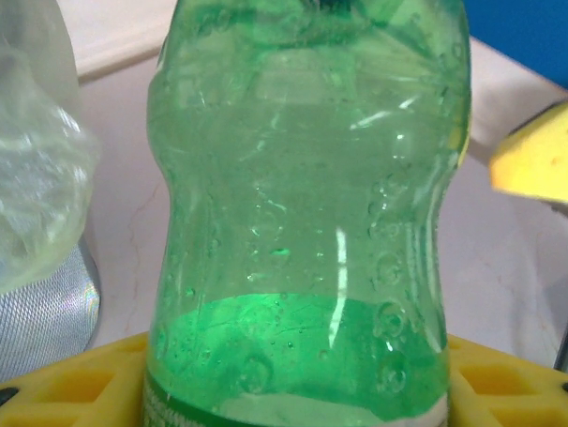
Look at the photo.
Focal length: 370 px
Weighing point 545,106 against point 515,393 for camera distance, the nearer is point 515,393.
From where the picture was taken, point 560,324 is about 45 cm away.
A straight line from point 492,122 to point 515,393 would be 67 cm long.
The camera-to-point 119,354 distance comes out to 8 cm.
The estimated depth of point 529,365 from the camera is 7 cm.
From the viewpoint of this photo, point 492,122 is 63 cm away.
